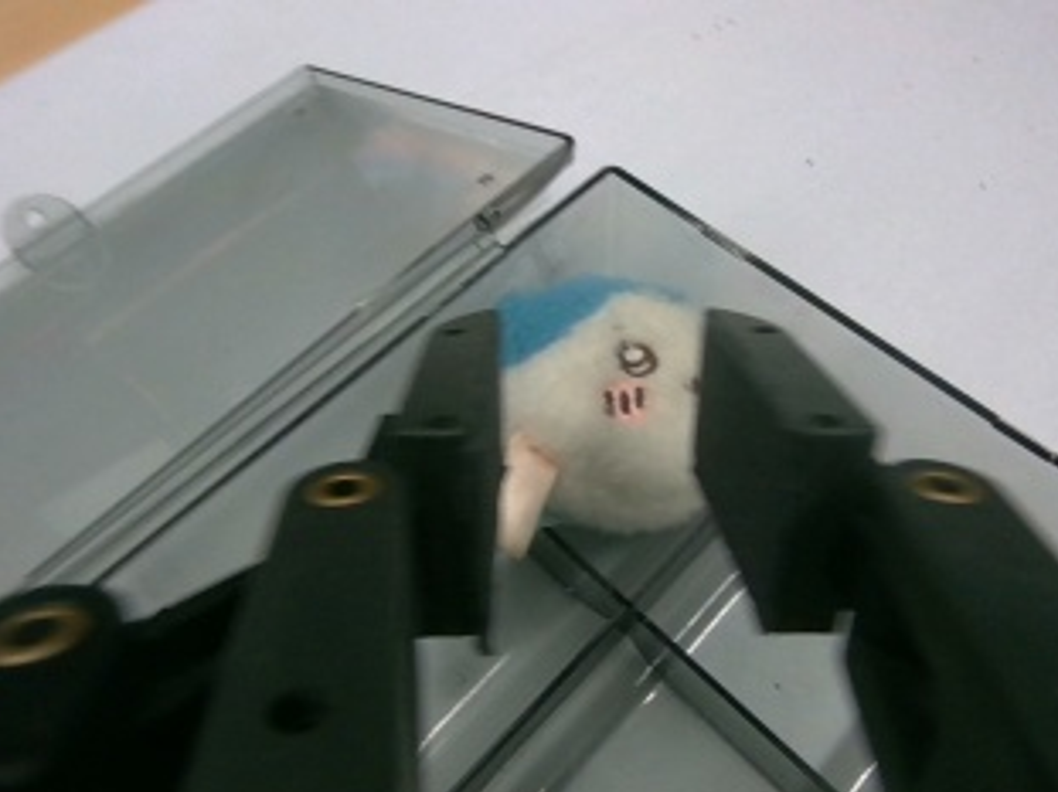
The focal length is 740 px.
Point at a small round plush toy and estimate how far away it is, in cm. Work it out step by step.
Position in the image: (597, 331)
Edge pixels: (600, 277), (600, 528)
Apparent size = 528 - 277 = 251 px
True size ≈ 4.9 cm
Distance from the camera = focal length * true size / apparent size = 740 * 4.9 / 251 = 14.4 cm
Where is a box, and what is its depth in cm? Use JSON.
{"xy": [83, 426], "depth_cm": 18.0}
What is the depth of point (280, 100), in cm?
23.4
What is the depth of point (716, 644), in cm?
14.8
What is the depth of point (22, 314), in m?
0.198
